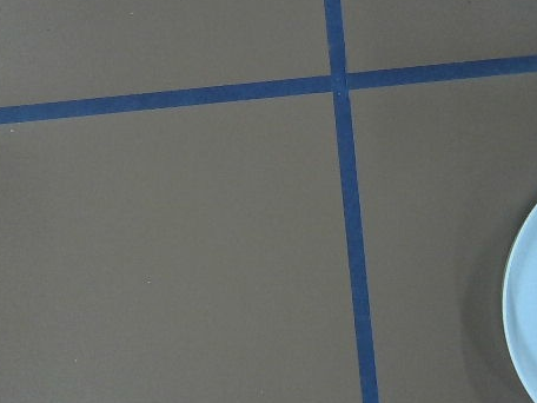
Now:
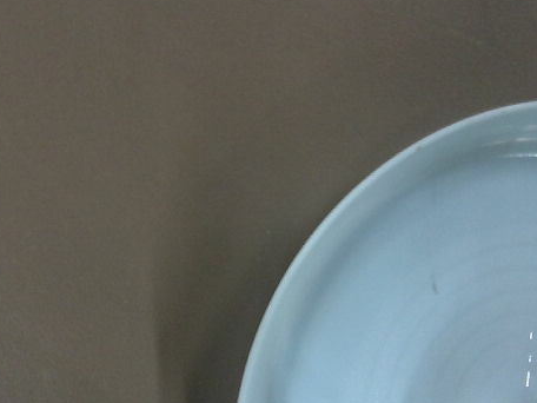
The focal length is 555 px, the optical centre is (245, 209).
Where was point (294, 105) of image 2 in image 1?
[519, 148]
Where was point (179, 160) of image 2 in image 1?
[464, 177]
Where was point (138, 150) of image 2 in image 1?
[444, 172]
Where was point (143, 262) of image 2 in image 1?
[448, 225]
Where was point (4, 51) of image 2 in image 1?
[385, 131]
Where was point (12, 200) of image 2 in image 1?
[389, 198]
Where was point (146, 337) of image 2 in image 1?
[450, 261]
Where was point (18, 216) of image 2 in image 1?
[391, 204]
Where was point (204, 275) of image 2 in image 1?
[477, 231]
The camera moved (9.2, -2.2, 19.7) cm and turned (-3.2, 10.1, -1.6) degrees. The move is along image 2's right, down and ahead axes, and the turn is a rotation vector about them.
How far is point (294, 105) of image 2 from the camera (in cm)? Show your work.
Match in image 1: (519, 148)
Lens distortion: small
Corrected for the turn = (519, 148) rotated by (3.2, -10.1, 1.6) degrees = (409, 127)
Shift in x = 409 − 294 = 115 px
Pixels from centre = 409 − 245 = 164 px
Depth = (focal length × move right − pixels from centre × move ahead) / shift = (555 × 9.2 − 164 × 19.7) / 115 = (5106 − 3230.8) / 115 = 1875.2 / 115 = 16.3 cm
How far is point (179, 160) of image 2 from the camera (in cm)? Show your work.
Match in image 1: (464, 177)
Lens distortion: small
Corrected for the turn = (464, 177) rotated by (3.2, -10.1, 1.6) degrees = (359, 153)
Shift in x = 359 − 179 = 180 px
Pixels from centre = 359 − 245 = 114 px
Depth = (focal length × move right − pixels from centre × move ahead) / shift = (555 × 9.2 − 114 × 19.7) / 180 = (5106 − 2245.8) / 180 = 2860.2 / 180 = 15.9 cm
